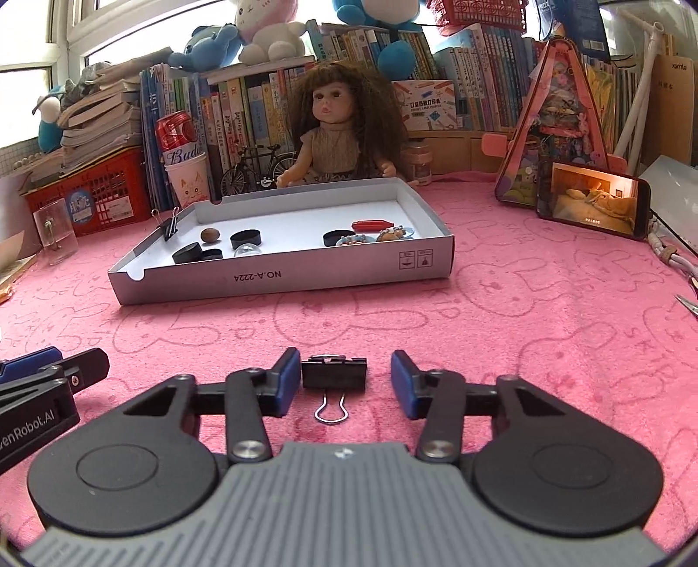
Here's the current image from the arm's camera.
Order the phone seen at (593, 201) and the spot at (503, 200) by distance to the camera: which is closest?
(1) the phone seen at (593, 201)
(2) the spot at (503, 200)
Answer: 1
Please determine how far apart the spot at (534, 152) and the doll seen at (333, 130) are.
(1) 829 millimetres
(2) 302 millimetres
(3) 500 millimetres
(4) 1374 millimetres
Answer: 2
Depth reading at the doll seen at (333, 130)?
(1) 471 millimetres
(2) 2119 millimetres
(3) 999 millimetres
Answer: 1
The black binder clip seen at (334, 377) — depth?
(1) 157 millimetres
(2) 93 millimetres
Answer: 1
How far would I have to move to get from the white box tray seen at (279, 284) to the phone seen at (593, 201) in a straight line?
(1) 158 millimetres
(2) 390 millimetres
(3) 248 millimetres
Answer: 2
How much farther from the camera is the white box tray seen at (279, 284) than the spot at (215, 430)?
(1) 156 millimetres
(2) 107 millimetres
Answer: 2
Along the viewing direction, how far away is the spot at (194, 357)?
(1) 365 millimetres
(2) 692 millimetres
(3) 193 millimetres
Answer: 3
